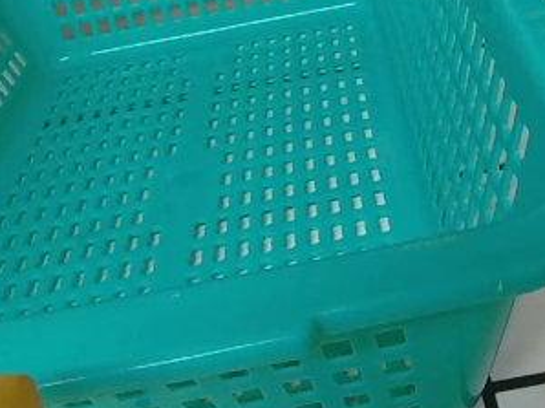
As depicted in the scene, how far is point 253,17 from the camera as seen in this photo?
42.0 centimetres

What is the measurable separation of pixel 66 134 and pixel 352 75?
0.145m

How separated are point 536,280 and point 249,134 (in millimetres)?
240

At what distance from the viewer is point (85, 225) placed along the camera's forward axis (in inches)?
12.39

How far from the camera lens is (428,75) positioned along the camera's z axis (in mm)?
262

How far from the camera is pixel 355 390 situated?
160 millimetres

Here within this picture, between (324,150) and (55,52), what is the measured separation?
20.0 centimetres

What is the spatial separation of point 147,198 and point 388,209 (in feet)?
0.352

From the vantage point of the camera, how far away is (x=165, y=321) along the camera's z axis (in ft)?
0.392

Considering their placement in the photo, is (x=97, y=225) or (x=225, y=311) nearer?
(x=225, y=311)

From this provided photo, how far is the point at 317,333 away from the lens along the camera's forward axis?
0.372 feet

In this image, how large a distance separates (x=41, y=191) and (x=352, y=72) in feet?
0.507

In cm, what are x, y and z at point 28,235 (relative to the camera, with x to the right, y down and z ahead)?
(-10.0, 1.2, 31.8)

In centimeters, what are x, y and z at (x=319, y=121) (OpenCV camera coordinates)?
(2.2, -3.8, 33.1)

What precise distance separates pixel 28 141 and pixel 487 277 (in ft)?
1.023

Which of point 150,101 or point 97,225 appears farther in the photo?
point 150,101

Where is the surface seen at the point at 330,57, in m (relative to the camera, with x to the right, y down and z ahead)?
(0.030, -0.076, 0.373)

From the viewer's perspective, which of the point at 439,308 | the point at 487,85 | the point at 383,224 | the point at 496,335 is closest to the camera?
the point at 439,308

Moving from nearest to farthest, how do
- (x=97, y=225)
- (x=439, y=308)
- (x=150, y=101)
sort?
(x=439, y=308)
(x=97, y=225)
(x=150, y=101)

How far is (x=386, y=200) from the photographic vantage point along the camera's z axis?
10.91 inches

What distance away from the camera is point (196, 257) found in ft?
0.937

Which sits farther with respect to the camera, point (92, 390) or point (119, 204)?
point (119, 204)

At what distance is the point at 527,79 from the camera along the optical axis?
15.2 centimetres
